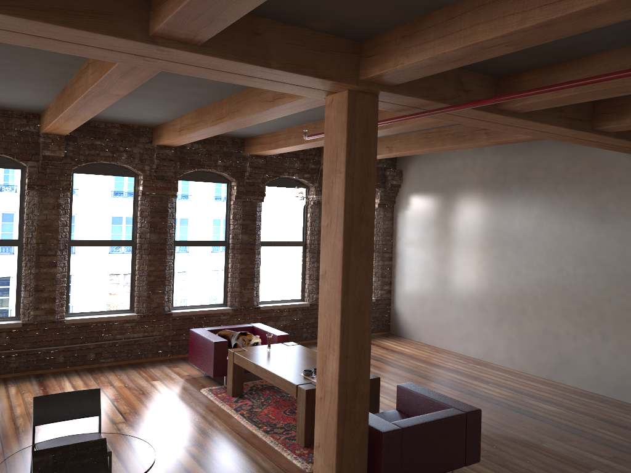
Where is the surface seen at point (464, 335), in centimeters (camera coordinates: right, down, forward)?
(243, 204, 893)

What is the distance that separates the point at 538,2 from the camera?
2.64m

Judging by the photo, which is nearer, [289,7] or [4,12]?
[4,12]

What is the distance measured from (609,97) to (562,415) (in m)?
3.88

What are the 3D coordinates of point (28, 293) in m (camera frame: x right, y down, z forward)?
(-3.74, 1.07, 7.11)

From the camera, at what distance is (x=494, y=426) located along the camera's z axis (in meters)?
5.80

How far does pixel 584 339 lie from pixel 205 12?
6.70 meters

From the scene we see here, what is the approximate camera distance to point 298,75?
11.8 feet

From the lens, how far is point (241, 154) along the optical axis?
8.68 metres

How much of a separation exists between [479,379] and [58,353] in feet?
18.7

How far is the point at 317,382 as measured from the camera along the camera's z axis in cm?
413

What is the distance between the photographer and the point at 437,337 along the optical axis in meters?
9.43

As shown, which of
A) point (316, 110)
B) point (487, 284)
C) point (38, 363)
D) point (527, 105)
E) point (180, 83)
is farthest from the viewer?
point (487, 284)

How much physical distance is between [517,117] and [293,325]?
5683 millimetres

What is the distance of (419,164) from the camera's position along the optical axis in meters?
9.93

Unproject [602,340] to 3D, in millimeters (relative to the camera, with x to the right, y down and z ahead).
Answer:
(3692, 1661, 7026)

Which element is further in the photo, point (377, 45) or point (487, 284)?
point (487, 284)

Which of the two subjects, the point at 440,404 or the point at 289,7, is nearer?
the point at 289,7

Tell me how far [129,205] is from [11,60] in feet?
11.8

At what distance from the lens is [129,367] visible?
24.7 feet

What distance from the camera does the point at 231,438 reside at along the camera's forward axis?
5.27m

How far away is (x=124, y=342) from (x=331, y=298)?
483 cm

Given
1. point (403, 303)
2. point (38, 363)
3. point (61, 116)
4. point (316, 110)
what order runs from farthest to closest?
point (403, 303) → point (38, 363) → point (316, 110) → point (61, 116)
